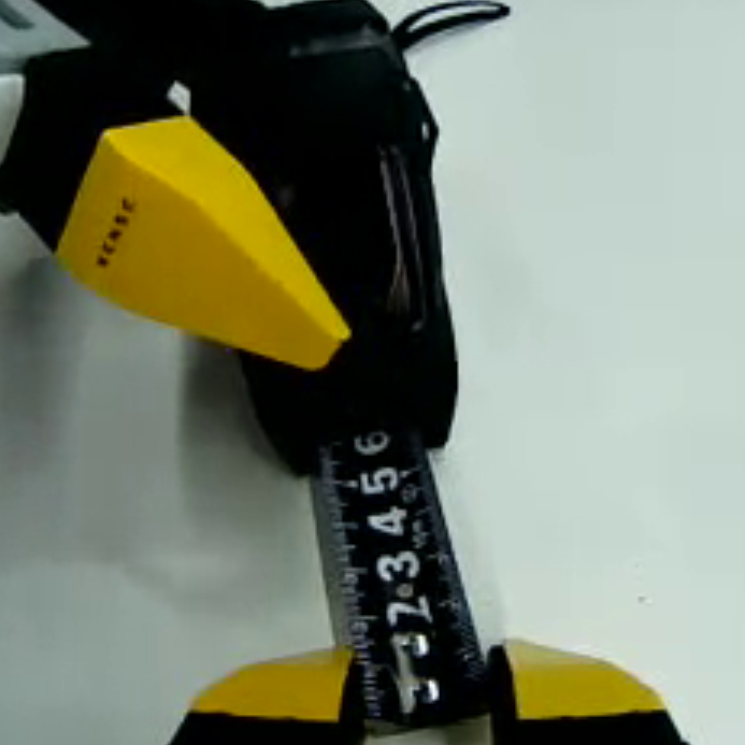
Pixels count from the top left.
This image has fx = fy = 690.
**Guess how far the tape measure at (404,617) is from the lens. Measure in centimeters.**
approximately 11.4 cm

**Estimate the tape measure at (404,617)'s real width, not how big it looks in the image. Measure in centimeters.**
approximately 2.3 cm

